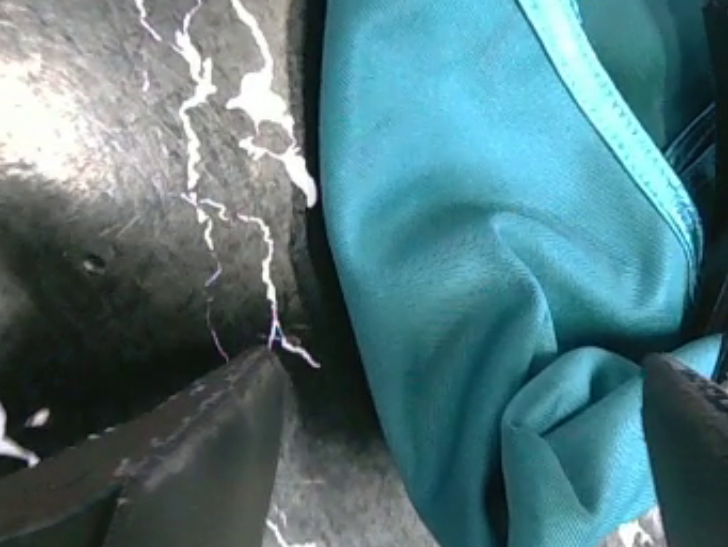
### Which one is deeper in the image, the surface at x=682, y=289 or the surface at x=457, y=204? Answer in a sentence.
Of the surface at x=457, y=204 and the surface at x=682, y=289, the more remote from the camera is the surface at x=682, y=289.

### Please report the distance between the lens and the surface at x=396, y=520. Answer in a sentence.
Measured from the camera, the surface at x=396, y=520 is 184 mm away.

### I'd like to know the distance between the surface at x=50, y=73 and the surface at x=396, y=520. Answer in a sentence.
The distance separating the surface at x=50, y=73 and the surface at x=396, y=520 is roughly 113 mm.

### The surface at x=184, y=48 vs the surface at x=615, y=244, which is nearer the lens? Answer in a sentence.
Checking the surface at x=184, y=48 against the surface at x=615, y=244, the one with less depth is the surface at x=184, y=48.

